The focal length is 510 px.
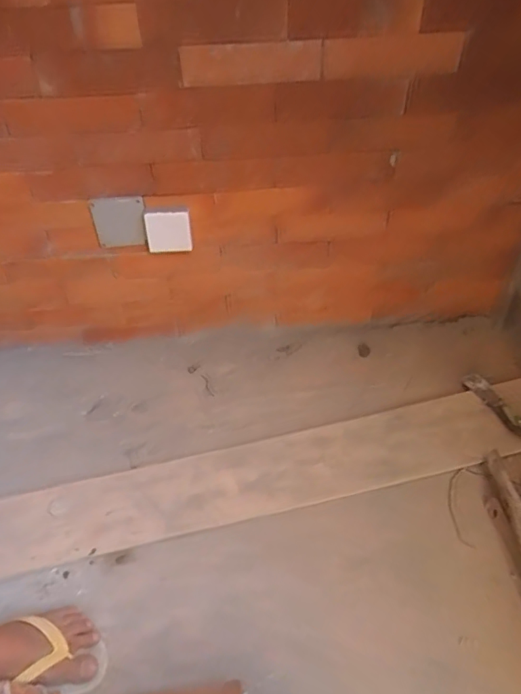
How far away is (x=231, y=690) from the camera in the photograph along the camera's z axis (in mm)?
644

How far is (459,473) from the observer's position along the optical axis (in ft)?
3.05

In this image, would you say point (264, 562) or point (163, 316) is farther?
point (163, 316)

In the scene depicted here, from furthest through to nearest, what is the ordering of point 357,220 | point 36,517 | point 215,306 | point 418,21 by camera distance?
point 215,306 > point 357,220 > point 36,517 > point 418,21

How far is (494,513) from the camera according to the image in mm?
865

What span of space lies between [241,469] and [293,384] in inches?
11.25

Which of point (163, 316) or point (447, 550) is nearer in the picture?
point (447, 550)

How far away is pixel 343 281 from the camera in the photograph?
111.3 cm

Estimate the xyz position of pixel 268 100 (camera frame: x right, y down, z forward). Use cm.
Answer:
(1.4, -41.7, 86.6)

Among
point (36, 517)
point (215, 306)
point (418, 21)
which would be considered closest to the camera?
point (418, 21)

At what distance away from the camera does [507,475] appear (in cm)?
87.5

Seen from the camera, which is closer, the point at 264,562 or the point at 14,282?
the point at 264,562

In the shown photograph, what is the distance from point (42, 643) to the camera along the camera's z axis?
2.312 ft

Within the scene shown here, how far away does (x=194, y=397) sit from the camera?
1.10 m

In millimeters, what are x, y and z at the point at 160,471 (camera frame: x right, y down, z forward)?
(-185, 230, 947)

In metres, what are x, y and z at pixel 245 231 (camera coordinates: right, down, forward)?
(-0.029, -0.229, 1.014)

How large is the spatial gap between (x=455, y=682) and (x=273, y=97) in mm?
924

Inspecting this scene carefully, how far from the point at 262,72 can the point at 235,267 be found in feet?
1.23

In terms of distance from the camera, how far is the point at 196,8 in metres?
0.78

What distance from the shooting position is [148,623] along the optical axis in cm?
76.1

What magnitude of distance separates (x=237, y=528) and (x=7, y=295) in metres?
0.69

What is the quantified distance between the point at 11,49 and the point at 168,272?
1.515 feet

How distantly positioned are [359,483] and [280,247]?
0.49 meters
